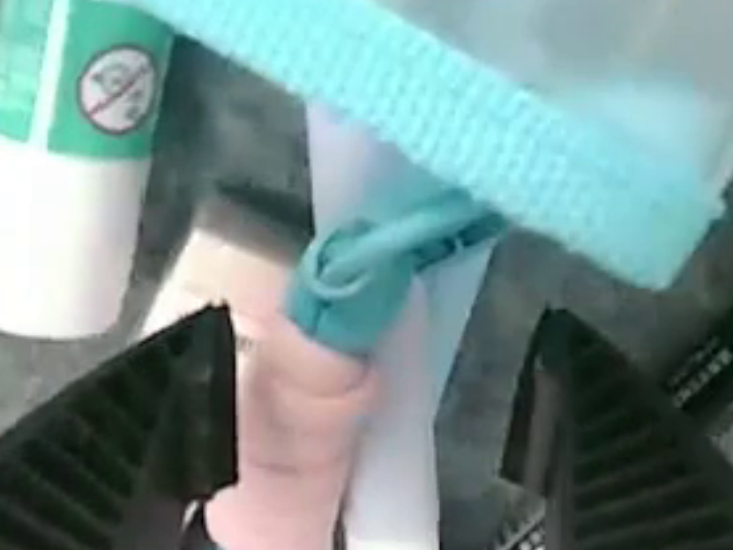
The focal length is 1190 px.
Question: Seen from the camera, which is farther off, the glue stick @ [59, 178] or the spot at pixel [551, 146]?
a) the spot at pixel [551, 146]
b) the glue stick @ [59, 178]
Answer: b) the glue stick @ [59, 178]

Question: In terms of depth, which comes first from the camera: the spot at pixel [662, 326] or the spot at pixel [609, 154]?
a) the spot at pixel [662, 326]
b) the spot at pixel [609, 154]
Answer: b) the spot at pixel [609, 154]

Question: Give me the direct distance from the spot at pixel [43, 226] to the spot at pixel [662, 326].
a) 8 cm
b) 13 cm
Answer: a) 8 cm

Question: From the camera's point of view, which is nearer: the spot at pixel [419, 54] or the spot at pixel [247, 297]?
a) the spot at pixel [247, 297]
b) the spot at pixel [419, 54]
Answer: b) the spot at pixel [419, 54]

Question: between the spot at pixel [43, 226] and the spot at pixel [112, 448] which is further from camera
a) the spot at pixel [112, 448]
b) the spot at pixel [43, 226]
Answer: b) the spot at pixel [43, 226]

